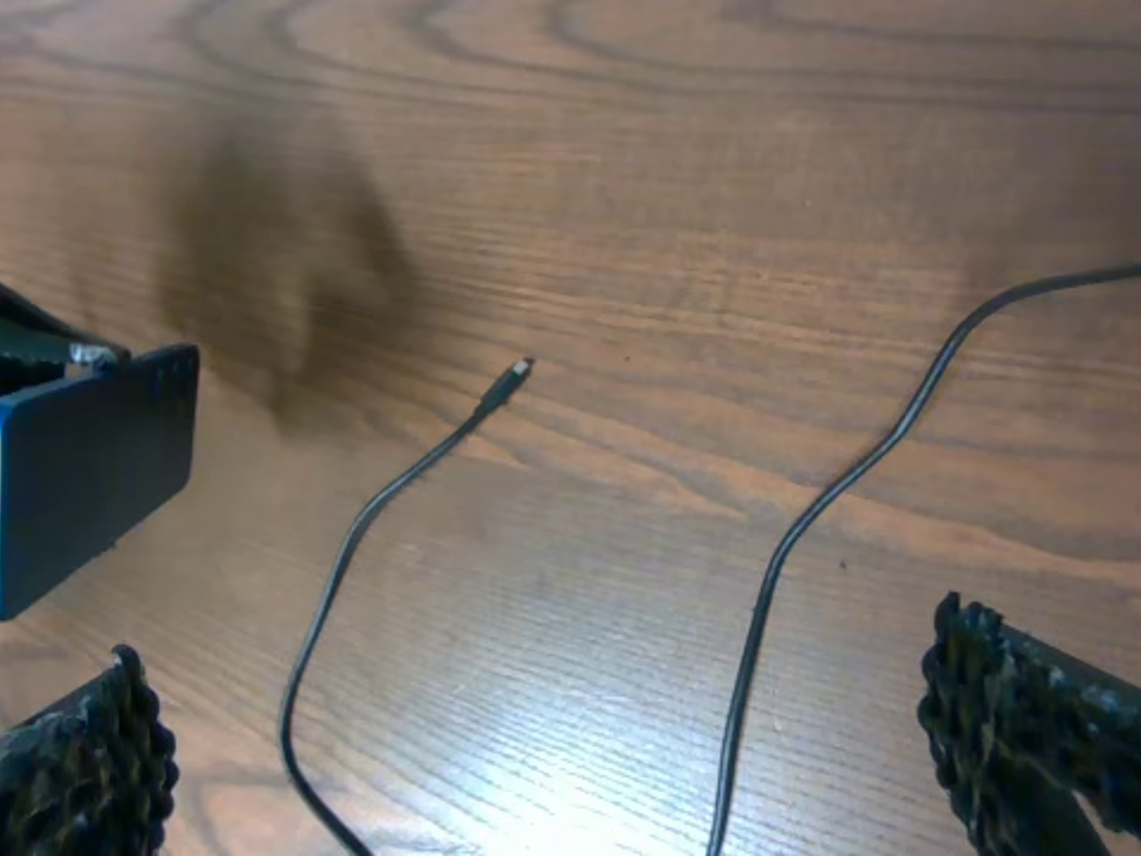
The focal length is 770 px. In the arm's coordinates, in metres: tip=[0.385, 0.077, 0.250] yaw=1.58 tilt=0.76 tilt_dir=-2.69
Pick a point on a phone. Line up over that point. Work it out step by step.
Phone: pixel (86, 476)
Spot straight below the gripper: (749, 642)
Error right in the picture ~ -0.220 m
Error up in the picture ~ 0.060 m
Picture right, in the arm's axes = (cos(yaw), sin(yaw)) = (cos(1.58), sin(1.58)) = (-0.009, 1.000)
Picture up, in the arm's axes = (-sin(yaw), cos(yaw)) = (-1.000, -0.009)
Move = error right * picture right + error up * picture up = -0.220 * (-0.009, 1.000) + 0.060 * (-1.000, -0.009) = (-0.058, -0.221) m
Goal = tip + move = (0.385, 0.077) + (-0.058, -0.221) = (0.327, -0.144) m
Length of the move = sqrt((-0.058)**2 + (-0.221)**2) = 0.228 m
Lined up to begin with (within 0.02 m)? 0.228 >= 0.02, so no
